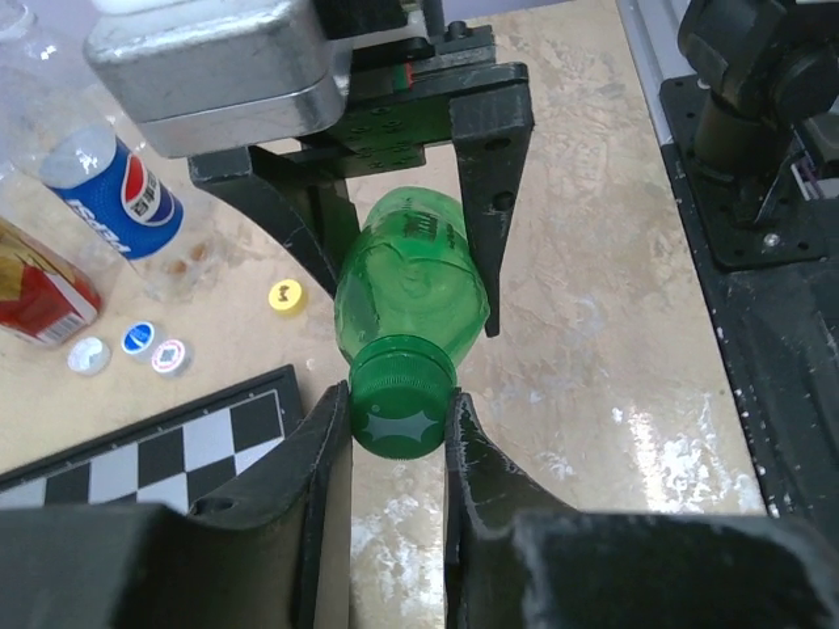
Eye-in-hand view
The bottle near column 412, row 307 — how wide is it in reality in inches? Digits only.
2.0
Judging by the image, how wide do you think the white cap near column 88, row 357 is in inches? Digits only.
1.3
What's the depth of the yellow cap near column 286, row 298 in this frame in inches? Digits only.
16.2
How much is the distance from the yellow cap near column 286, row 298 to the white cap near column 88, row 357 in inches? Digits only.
6.9
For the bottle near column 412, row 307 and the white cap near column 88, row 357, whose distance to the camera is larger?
white cap
